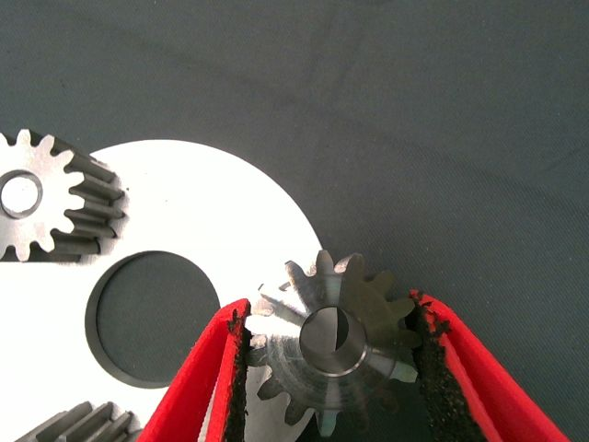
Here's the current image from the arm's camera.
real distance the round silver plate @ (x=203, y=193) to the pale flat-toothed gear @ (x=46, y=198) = 2 inches
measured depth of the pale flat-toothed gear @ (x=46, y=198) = 4 inches
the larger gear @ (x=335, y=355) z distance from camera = 3 inches
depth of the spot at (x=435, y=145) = 6 inches
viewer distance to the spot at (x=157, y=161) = 6 inches
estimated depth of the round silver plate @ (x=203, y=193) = 5 inches
